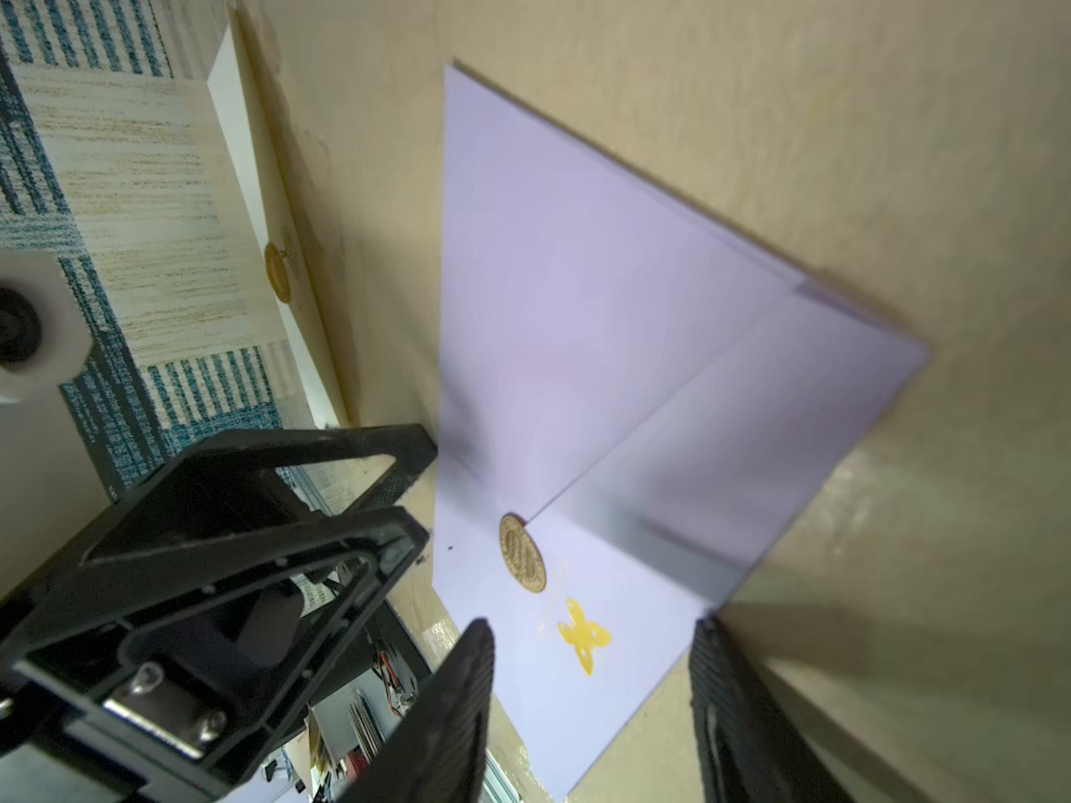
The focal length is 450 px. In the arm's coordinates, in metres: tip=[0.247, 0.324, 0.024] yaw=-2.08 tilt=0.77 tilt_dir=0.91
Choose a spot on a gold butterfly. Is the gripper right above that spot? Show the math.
Gold butterfly: pixel (586, 634)
Where the gripper would land: (651, 604)
Offset right in the image: about -0.024 m
Offset up in the image: about -0.028 m
Image right, in the arm's axes = (cos(yaw), sin(yaw)) = (cos(-2.08), sin(-2.08)) = (-0.487, -0.873)
Image up, in the arm's axes = (-sin(yaw), cos(yaw)) = (0.873, -0.487)
Move = offset right * image right + offset up * image up = -0.024 * (-0.487, -0.873) + (-0.028) * (0.873, -0.487) = (-0.013, 0.035) m
New position = tip + move = (0.247, 0.324) + (-0.013, 0.035) = (0.234, 0.359) m
Length of the move = sqrt((-0.013)^2 + 0.035^2) = 0.037 m
Lined up (within 0.02 m)? 0.037 >= 0.02, so no
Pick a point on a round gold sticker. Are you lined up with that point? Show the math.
Round gold sticker: pixel (519, 550)
Where the gripper would land: (651, 604)
Offset right in the image: about -0.056 m
Offset up in the image: about -0.018 m (measured in the arm's xy plane; from this camera angle, the point appears above the landing spot)
Image right, in the arm's axes = (cos(yaw), sin(yaw)) = (cos(-2.08), sin(-2.08)) = (-0.487, -0.873)
Image up, in the arm's axes = (-sin(yaw), cos(yaw)) = (0.873, -0.487)
Move = offset right * image right + offset up * image up = -0.056 * (-0.487, -0.873) + (-0.018) * (0.873, -0.487) = (0.012, 0.058) m
New position = tip + move = (0.247, 0.324) + (0.012, 0.058) = (0.259, 0.382) m
Length of the move = sqrt(0.012^2 + 0.058^2) = 0.059 m
Lined up (within 0.02 m)? 0.059 >= 0.02, so no
